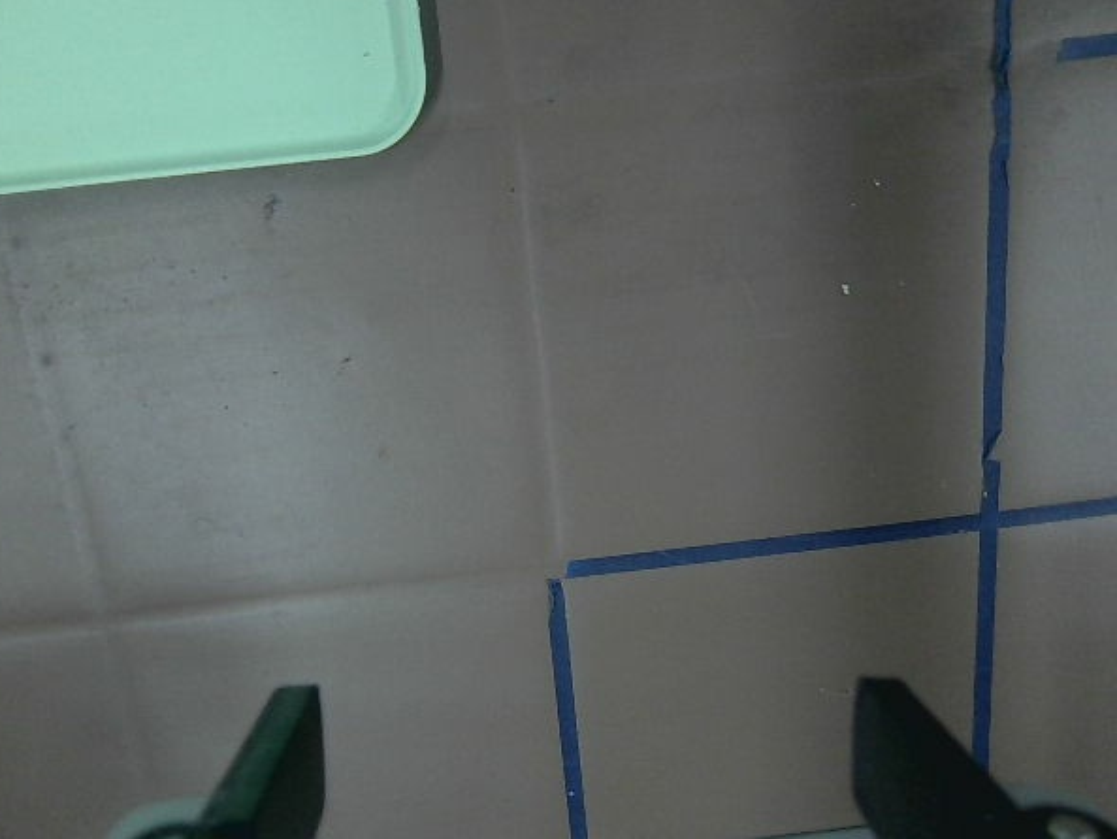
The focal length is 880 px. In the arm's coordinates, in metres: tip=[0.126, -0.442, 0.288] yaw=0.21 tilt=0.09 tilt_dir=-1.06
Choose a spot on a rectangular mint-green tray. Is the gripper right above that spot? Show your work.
Rectangular mint-green tray: pixel (81, 57)
Going straight down, the gripper lands at: (530, 396)
Gap right in the image ≈ -0.200 m
Gap up in the image ≈ 0.165 m
Image right, in the arm's axes = (cos(yaw), sin(yaw)) = (cos(0.21), sin(0.21)) = (0.978, 0.208)
Image up, in the arm's axes = (-sin(yaw), cos(yaw)) = (-0.208, 0.978)
Move = gap right × image right + gap up × image up = -0.200 × (0.978, 0.208) + 0.165 × (-0.208, 0.978) = (-0.230, 0.120) m
Goal = tip + move = (0.126, -0.442) + (-0.230, 0.120) = (-0.104, -0.322) m
Length of the move = √((-0.230)² + 0.120²) = 0.259 m
Lined up (within 0.02 m)? 0.259 ≥ 0.02, so no
